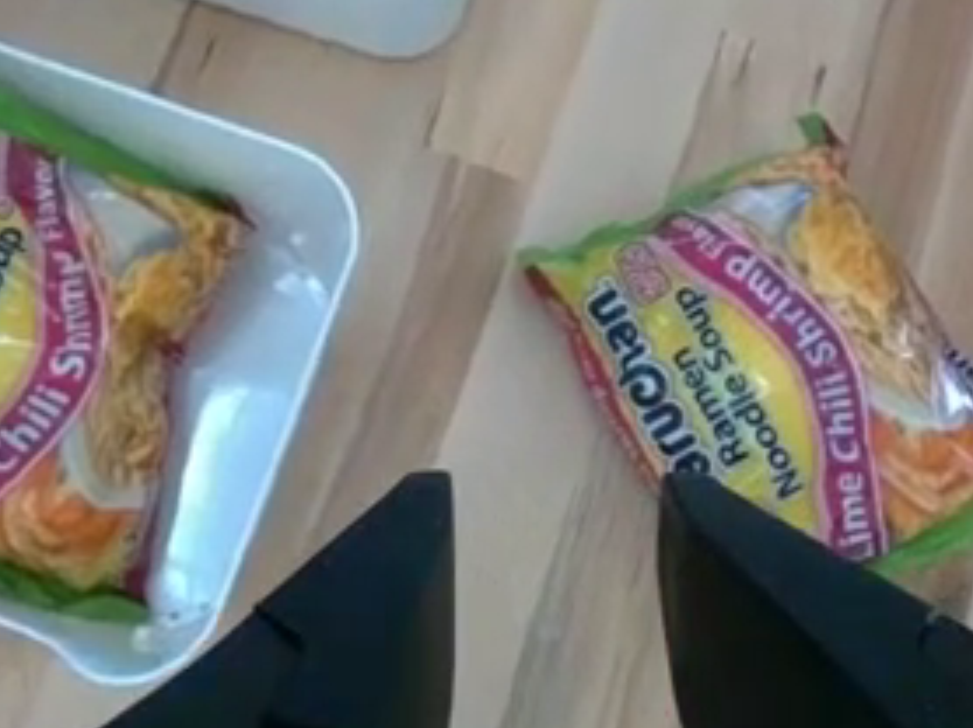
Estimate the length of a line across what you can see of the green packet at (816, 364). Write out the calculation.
True span ≈ 10.3 cm
Endpoints: (646, 477), (923, 294)
Span in pixels = √((923 − 646)² + (477 − 294)²) = 332 px
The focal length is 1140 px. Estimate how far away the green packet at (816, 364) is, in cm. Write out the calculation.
Depth = focal length × true span ÷ span in pixels = 1140 × 10.3 ÷ 332 = 35.4 cm
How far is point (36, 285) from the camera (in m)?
0.290
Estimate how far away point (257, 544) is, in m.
0.351
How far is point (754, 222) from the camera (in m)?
0.344
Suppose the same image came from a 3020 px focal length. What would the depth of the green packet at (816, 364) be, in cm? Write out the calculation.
Depth = focal length × true span ÷ span in pixels = 3020 × 10.3 ÷ 332 = 93.7 cm
